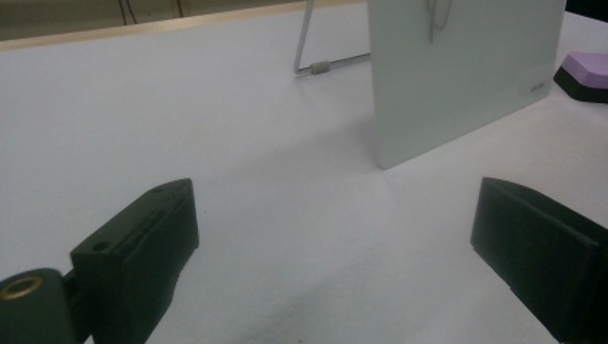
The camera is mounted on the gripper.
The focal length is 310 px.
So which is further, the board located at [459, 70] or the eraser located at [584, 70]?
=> the eraser
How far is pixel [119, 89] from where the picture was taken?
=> approximately 275 millimetres
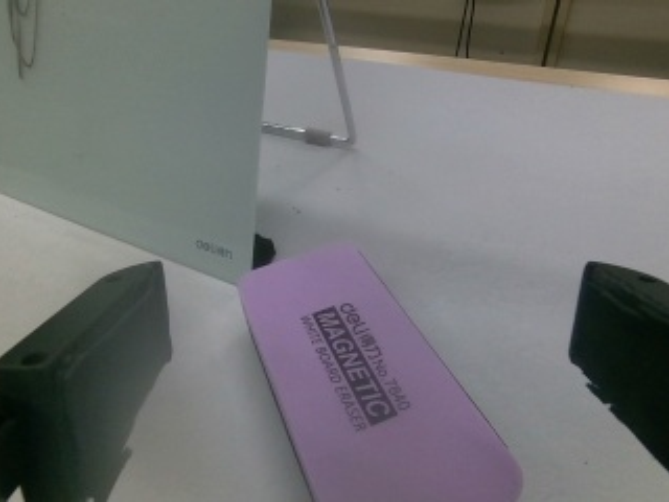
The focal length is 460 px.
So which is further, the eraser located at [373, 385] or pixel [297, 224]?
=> pixel [297, 224]
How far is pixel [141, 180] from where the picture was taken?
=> approximately 225 millimetres
